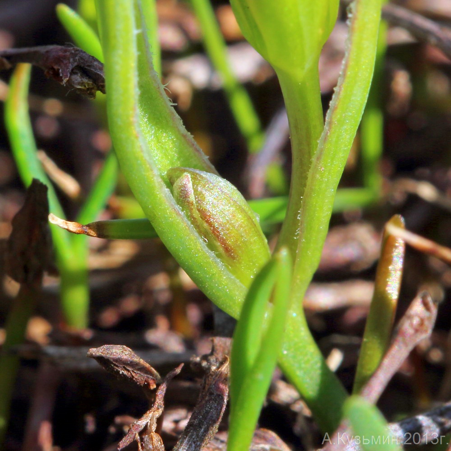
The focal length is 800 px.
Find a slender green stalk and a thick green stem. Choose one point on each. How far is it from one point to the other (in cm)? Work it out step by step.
Slender green stalk: at (30, 171), depth: about 6.4 cm
Thick green stem: at (311, 373), depth: about 5.4 cm
Offset in the image plane: about 2.6 cm
Depth offset = 6.4 - 5.4 = 1.0 cm
Distance = sqrt(offset in the image plane^2 + depth offset^2) = sqrt(2.6^2 + 1.0^2) = 2.8 cm
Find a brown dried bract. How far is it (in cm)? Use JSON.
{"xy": [29, 238], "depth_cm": 5.9}
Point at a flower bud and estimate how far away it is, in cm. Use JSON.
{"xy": [221, 220], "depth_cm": 4.9}
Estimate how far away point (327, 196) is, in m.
0.049
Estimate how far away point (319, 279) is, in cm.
8.1
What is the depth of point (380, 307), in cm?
5.3
